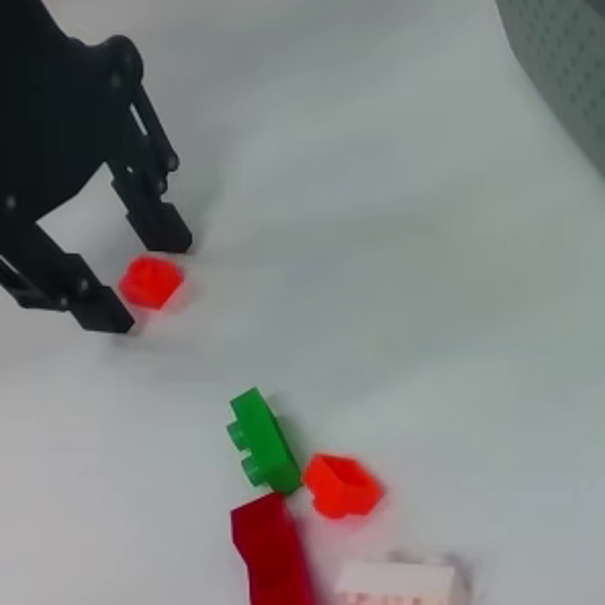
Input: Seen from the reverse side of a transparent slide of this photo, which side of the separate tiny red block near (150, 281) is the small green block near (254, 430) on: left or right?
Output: left
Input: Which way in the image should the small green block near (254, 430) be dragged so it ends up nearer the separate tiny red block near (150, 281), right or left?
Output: left
